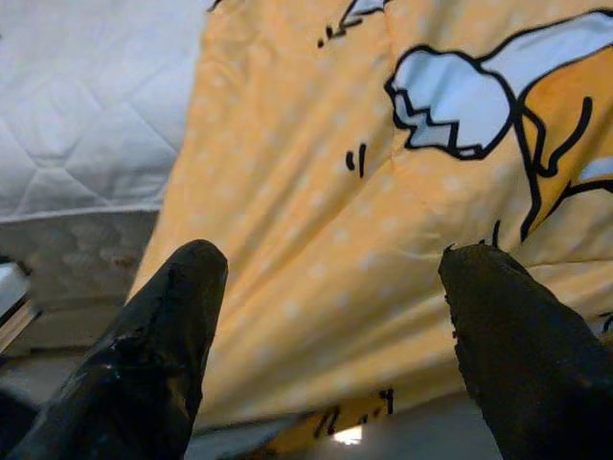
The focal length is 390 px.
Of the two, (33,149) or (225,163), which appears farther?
(33,149)

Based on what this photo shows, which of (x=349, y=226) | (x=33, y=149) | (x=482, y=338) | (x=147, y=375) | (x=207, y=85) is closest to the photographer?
(x=147, y=375)

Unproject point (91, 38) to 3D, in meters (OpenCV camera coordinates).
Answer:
(-0.289, -0.254, 0.520)

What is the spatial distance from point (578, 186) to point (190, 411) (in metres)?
0.26

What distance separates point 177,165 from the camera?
0.31 metres

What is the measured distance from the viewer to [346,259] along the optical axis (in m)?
0.23

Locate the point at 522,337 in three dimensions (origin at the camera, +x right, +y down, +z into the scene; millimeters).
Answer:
(39, 20, 69)

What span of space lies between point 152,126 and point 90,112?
9.1cm

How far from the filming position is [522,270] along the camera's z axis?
0.274ft

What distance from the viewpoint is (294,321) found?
0.23 m

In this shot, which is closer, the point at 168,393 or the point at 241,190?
the point at 168,393

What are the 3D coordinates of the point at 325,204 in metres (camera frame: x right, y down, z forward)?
(0.012, -0.015, 0.250)

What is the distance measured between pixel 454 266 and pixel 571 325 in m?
0.03

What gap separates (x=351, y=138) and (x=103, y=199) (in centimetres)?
34.8

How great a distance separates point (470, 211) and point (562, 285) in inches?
3.29

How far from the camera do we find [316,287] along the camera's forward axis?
0.745 feet

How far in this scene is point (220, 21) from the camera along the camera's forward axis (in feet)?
1.26

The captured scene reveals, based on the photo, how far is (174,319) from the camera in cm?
7.0

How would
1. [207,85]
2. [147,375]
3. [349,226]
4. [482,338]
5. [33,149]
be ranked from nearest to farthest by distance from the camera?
[147,375], [482,338], [349,226], [207,85], [33,149]

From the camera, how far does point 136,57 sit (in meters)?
0.46

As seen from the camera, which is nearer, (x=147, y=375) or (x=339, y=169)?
(x=147, y=375)

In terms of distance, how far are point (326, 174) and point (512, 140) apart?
11.4cm

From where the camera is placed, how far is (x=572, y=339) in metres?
0.06
